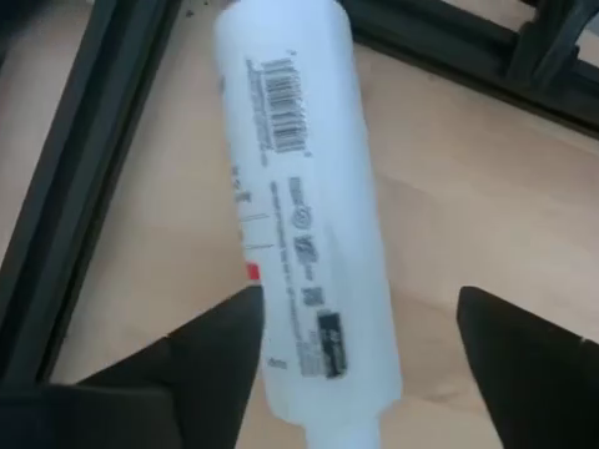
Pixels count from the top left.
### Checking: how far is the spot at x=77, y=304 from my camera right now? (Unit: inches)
6.4 inches

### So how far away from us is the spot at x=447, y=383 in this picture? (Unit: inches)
6.6 inches

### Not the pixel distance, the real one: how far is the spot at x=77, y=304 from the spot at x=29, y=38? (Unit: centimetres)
10.0 centimetres

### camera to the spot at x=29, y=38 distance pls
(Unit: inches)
6.1 inches

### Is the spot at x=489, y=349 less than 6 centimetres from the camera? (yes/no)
no

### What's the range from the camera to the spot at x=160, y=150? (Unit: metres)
0.162 metres

